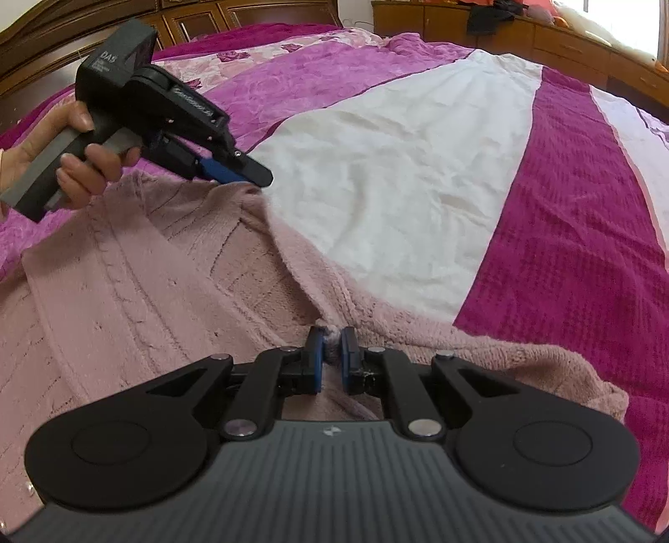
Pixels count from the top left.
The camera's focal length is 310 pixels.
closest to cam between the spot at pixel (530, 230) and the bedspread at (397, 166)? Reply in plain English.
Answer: For the spot at pixel (530, 230) versus the bedspread at (397, 166), closer to the camera is the spot at pixel (530, 230).
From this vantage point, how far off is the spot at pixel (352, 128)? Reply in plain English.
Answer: From the lens, the spot at pixel (352, 128) is about 355 mm away.
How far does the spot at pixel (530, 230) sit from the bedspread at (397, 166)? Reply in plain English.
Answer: A straight line from the bedspread at (397, 166) to the spot at pixel (530, 230) would be 138 mm long.
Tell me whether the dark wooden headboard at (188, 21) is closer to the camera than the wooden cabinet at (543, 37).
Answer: yes
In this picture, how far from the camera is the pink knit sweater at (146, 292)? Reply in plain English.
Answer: Measured from the camera, the pink knit sweater at (146, 292) is 178 mm away.
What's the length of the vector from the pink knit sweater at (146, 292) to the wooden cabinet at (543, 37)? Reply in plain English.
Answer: The direct distance between the pink knit sweater at (146, 292) and the wooden cabinet at (543, 37) works out to 2266 mm.
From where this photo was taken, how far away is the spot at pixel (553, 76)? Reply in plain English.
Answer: From the lens, the spot at pixel (553, 76) is about 702 mm away.
